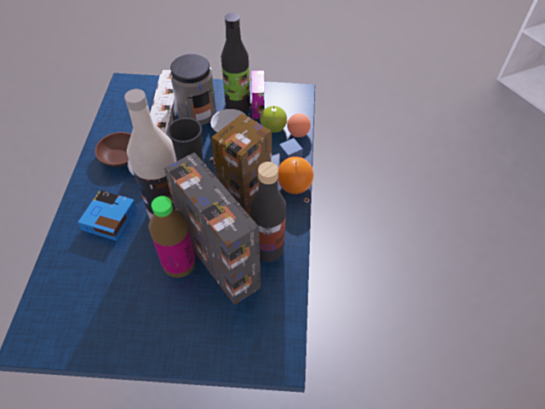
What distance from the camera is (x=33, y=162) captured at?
2.197 meters

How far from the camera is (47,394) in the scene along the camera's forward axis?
1609mm

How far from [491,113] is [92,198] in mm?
2078

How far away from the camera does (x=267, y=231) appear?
0.823 meters

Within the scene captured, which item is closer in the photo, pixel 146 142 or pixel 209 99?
pixel 146 142

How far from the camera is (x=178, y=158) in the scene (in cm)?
99.0

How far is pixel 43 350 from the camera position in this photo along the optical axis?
808 mm

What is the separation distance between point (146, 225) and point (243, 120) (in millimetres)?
296

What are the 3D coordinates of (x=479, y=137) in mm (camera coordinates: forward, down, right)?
(2310, -319, 987)

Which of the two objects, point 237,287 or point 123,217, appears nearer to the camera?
point 237,287

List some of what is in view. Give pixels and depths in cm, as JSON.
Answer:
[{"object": "bottle", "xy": [148, 151], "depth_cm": 78.8}, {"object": "box", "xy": [241, 157], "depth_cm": 78.3}]

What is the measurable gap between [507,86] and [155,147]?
7.562ft

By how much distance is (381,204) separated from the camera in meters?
2.074

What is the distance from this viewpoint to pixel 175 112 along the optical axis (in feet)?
3.729

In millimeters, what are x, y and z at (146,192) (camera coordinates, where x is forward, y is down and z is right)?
(866, -20, -224)

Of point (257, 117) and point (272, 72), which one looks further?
point (272, 72)

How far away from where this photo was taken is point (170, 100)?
3.639 ft

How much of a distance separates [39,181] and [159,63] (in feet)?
2.967
